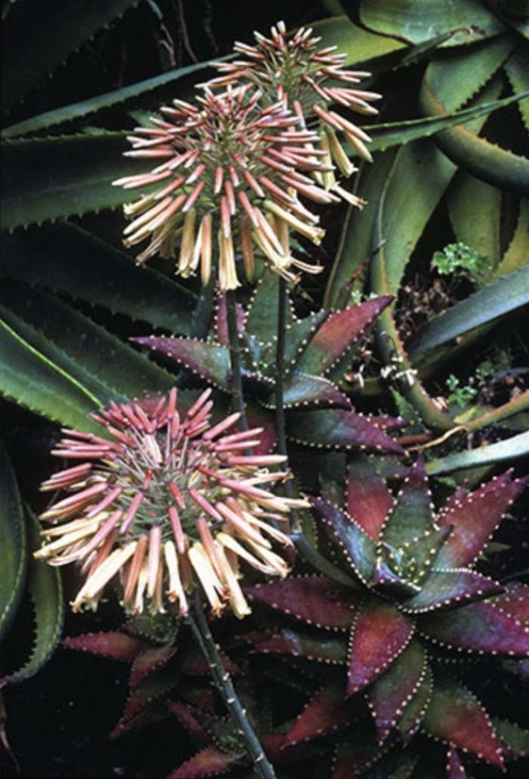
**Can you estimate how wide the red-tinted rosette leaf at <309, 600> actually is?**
31 mm

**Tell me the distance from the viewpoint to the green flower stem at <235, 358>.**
984 mm

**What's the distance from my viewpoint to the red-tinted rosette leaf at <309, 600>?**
1100 mm

